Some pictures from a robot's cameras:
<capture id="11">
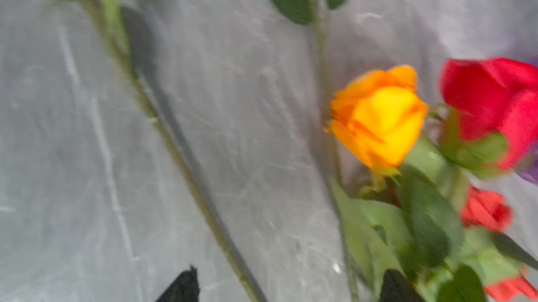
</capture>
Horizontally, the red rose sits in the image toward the right.
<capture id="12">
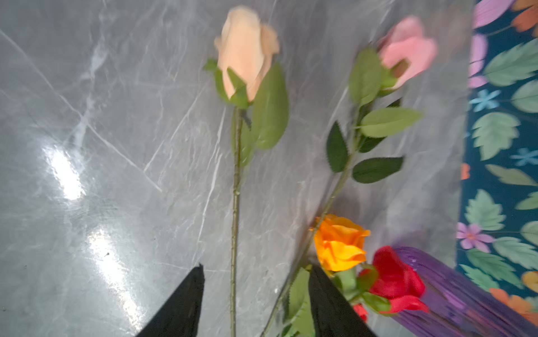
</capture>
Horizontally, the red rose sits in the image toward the right.
